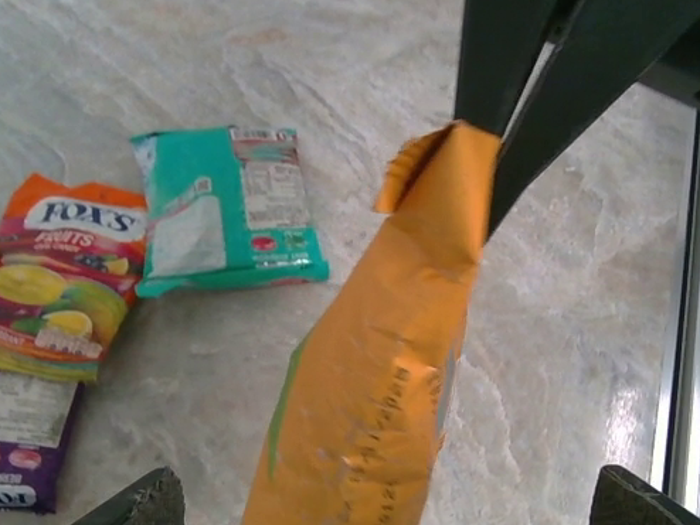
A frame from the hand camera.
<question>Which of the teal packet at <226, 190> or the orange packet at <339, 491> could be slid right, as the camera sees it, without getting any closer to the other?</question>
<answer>the orange packet</answer>
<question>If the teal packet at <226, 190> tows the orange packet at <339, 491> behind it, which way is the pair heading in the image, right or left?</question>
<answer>left</answer>
